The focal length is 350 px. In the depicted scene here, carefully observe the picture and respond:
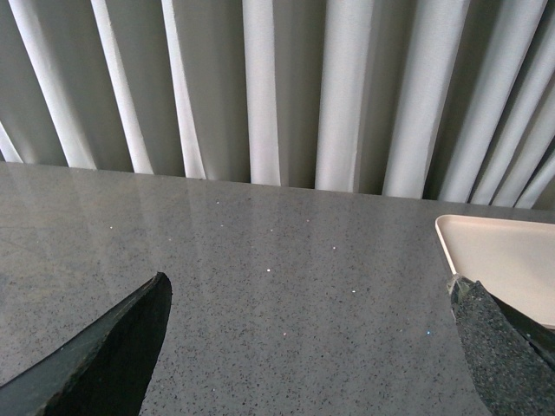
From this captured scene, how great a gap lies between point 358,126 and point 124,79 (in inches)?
16.43

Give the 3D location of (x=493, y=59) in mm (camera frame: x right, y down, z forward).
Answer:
(319, -226, 503)

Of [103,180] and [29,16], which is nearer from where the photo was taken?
[29,16]

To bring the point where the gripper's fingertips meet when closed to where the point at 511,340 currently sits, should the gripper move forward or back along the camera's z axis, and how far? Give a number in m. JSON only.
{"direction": "back", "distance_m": 0.026}

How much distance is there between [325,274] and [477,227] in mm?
294

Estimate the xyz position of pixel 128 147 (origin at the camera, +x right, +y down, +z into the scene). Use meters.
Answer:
(-0.305, -0.134, 0.710)

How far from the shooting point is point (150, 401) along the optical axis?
1.042ft

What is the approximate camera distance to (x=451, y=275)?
46.9 centimetres

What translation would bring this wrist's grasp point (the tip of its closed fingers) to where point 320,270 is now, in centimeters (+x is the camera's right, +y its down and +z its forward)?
(5.1, 5.8, 37.4)

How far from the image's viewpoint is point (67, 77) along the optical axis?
641mm

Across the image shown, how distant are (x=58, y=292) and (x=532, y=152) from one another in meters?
0.74

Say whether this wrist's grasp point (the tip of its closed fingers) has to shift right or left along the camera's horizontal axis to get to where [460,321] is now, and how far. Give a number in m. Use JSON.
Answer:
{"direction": "right", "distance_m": 0.041}

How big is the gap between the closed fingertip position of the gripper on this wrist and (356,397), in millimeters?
277

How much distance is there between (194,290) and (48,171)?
1.800 ft

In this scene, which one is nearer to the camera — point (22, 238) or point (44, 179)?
point (22, 238)

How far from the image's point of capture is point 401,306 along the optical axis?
0.42m

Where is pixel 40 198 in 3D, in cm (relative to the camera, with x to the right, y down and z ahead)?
(-45.1, -2.7, 65.3)

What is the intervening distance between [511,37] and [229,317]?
21.15 inches

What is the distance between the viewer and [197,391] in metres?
0.33

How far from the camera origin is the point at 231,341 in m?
0.37

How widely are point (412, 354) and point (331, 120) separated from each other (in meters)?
0.40

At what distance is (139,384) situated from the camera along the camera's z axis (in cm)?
8.3

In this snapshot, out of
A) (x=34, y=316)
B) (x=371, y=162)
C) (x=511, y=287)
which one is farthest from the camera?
(x=371, y=162)

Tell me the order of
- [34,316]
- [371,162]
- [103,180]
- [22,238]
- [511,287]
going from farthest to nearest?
[103,180] > [371,162] > [22,238] > [511,287] > [34,316]

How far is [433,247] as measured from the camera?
1.716 feet

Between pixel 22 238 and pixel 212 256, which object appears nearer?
pixel 212 256

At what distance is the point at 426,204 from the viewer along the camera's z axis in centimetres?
63.7
